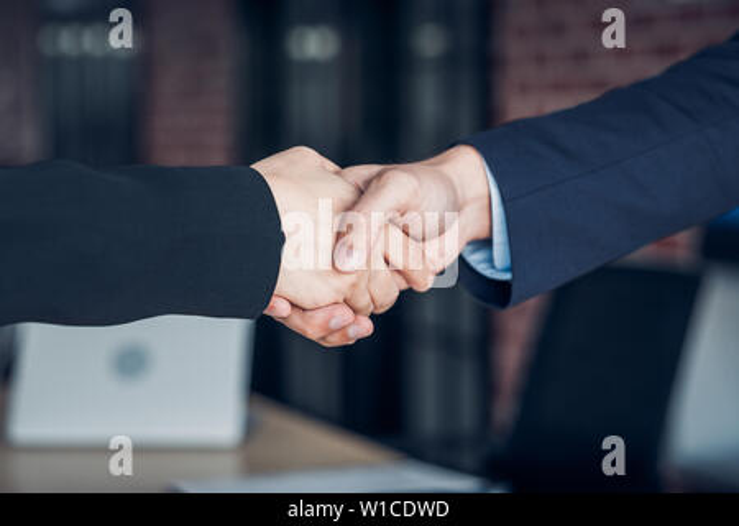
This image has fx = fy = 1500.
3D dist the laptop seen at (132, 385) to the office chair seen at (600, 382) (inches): 29
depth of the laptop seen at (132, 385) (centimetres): 203
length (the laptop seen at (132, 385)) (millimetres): 316
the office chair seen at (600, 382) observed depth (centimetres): 232
